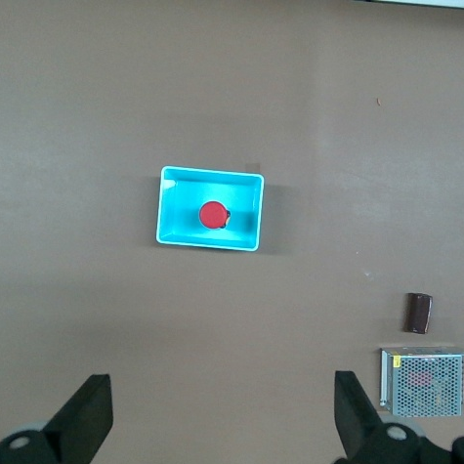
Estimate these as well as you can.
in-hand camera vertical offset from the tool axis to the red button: up 62 mm
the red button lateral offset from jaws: left 39 mm
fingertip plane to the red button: 376 mm
